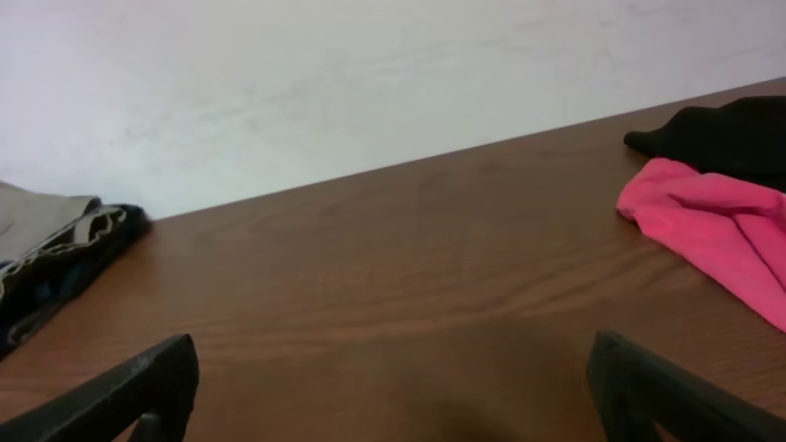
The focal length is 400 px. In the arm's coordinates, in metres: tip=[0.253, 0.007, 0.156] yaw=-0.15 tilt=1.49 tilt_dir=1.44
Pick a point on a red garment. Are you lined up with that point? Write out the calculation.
Red garment: pixel (714, 215)
Spot straight below the gripper: below the picture
Gap right in the picture: about 0.240 m
Gap up in the picture: about 0.226 m
Picture right, in the arm's axes = (cos(yaw), sin(yaw)) = (cos(-0.15), sin(-0.15)) = (0.989, -0.149)
Picture up, in the arm's axes = (-sin(yaw), cos(yaw)) = (0.149, 0.989)
Move = gap right * picture right + gap up * picture up = 0.240 * (0.989, -0.149) + 0.226 * (0.149, 0.989) = (0.271, 0.188) m
Goal = tip + move = (0.253, 0.007) + (0.271, 0.188) = (0.524, 0.195) m
Distance to move = sqrt(0.271^2 + 0.188^2) = 0.330 m
Lined up (within 0.02 m)? 0.330 >= 0.02, so no
